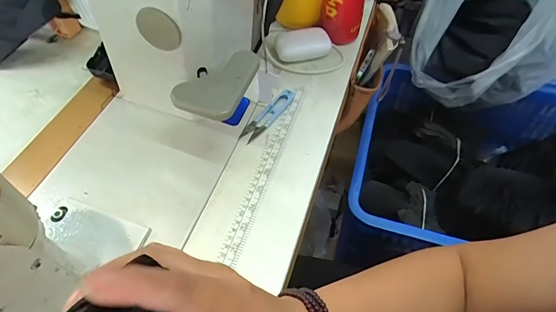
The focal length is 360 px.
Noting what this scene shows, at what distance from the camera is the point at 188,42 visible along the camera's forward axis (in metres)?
0.364

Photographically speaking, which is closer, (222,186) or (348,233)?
(222,186)

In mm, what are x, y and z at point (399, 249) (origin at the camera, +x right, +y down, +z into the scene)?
(214, 164, 628)

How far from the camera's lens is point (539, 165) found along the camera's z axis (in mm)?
614

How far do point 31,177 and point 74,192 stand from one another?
5.6 centimetres

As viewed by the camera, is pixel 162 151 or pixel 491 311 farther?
pixel 162 151

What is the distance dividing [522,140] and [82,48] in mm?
922

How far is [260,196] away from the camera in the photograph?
41.0 centimetres

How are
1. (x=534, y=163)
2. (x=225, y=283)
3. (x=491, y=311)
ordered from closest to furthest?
(x=225, y=283) → (x=491, y=311) → (x=534, y=163)

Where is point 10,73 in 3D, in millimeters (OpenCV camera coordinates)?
(-409, -127, 548)

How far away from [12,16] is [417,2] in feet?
3.338

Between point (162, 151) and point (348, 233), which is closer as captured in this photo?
point (162, 151)

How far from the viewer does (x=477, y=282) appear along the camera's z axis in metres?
0.302

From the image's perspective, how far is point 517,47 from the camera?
60.2cm

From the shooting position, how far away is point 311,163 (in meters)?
0.440

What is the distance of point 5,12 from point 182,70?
1.096 feet

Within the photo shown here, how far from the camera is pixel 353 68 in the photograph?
53.6cm

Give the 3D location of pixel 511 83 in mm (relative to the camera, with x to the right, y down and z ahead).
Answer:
(419, -131, 643)

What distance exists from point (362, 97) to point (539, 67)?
0.349m

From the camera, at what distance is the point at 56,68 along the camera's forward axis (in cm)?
55.0

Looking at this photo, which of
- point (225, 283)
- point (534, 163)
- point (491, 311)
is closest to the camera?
point (225, 283)

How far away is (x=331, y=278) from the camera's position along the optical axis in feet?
1.824

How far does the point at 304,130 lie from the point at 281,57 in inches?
5.20
